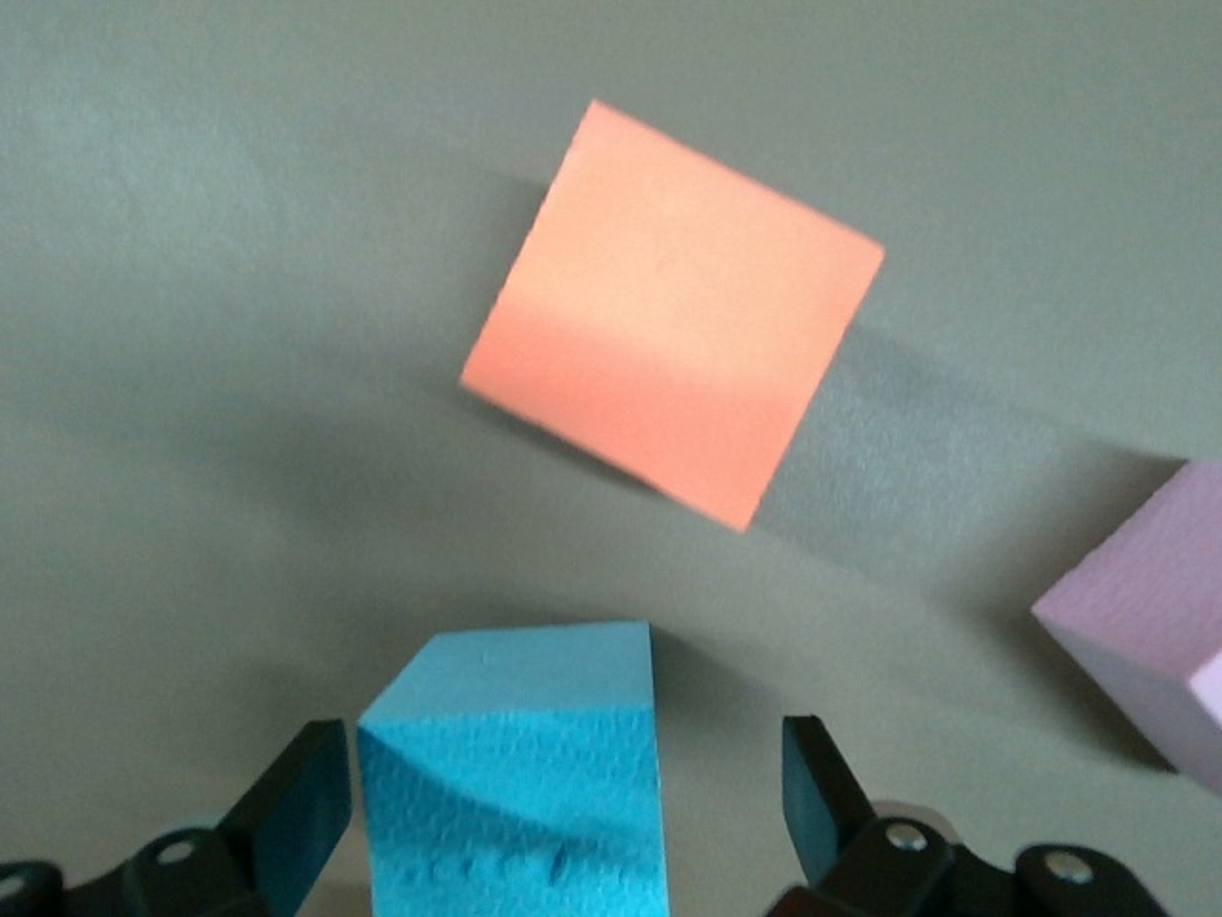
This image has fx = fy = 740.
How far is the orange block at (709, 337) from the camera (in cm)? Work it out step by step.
Real size ≈ 6.0 cm
Endpoints: (526, 244), (814, 390)
Apparent size = √((814 - 526)² + (390 - 244)²) = 323 px
Depth = focal length × real size / apparent size = 740 × 6.0 / 323 = 13.7 cm
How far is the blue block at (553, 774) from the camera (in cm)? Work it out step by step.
Real size ≈ 5.4 cm
Endpoints: (364, 787), (657, 768)
Apparent size = √((657 - 364)² + (787 - 768)²) = 294 px
Depth = focal length × real size / apparent size = 740 × 5.4 / 294 = 13.6 cm
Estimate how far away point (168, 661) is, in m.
0.205
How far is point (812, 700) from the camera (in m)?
0.200
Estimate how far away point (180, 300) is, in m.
0.199
